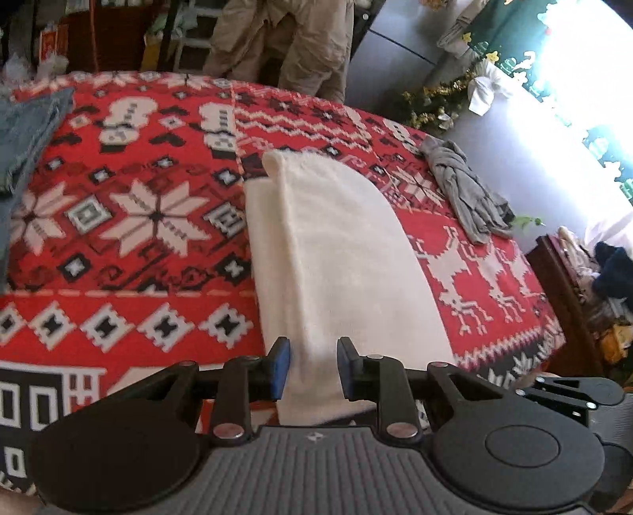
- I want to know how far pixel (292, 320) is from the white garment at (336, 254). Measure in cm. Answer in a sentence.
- The white garment at (336, 254) lies at a distance from pixel (292, 320) of about 5.9 centimeters.
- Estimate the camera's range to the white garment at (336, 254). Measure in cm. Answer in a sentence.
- Measured from the camera, the white garment at (336, 254) is 20.3 centimeters away.
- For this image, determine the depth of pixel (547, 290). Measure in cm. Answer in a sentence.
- The camera is separated from pixel (547, 290) by 68.5 centimeters.
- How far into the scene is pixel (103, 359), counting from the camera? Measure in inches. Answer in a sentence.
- In camera coordinates, pixel (103, 359) has a depth of 5.7 inches.
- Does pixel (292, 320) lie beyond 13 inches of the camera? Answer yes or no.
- No.
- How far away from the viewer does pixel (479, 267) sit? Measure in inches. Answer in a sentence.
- Looking through the camera, pixel (479, 267) is about 14.9 inches away.
